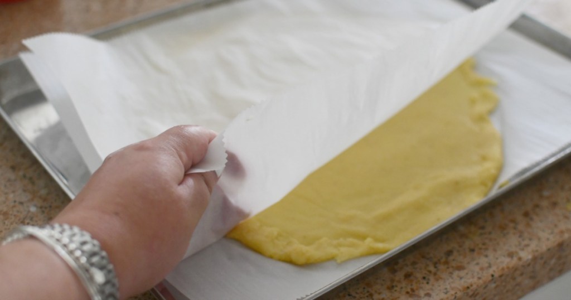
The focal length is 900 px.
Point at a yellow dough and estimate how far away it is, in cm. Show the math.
Location: (390, 179)
Opposite edges: (264, 254), (495, 106)
Apparent span = √((495 − 264)² + (254 − 106)²) = 274 px
Real span ≈ 23.0 cm
Distance from the camera = focal length × real span ÷ apparent span = 900 × 23.0 ÷ 274 = 75.5 cm
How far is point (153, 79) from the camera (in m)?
0.881
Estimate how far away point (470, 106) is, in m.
0.851
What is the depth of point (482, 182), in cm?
75.2
